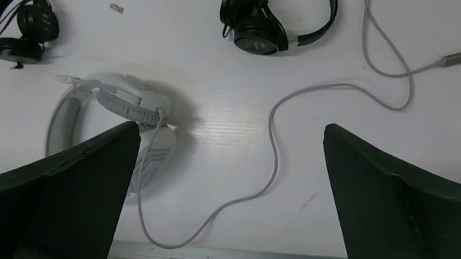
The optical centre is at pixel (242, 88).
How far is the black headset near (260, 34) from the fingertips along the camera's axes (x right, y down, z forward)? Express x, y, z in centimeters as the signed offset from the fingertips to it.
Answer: (3.0, -9.2, 29.4)
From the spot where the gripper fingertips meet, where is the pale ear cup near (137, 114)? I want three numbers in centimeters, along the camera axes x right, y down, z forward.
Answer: (-13.2, 1.6, 27.6)
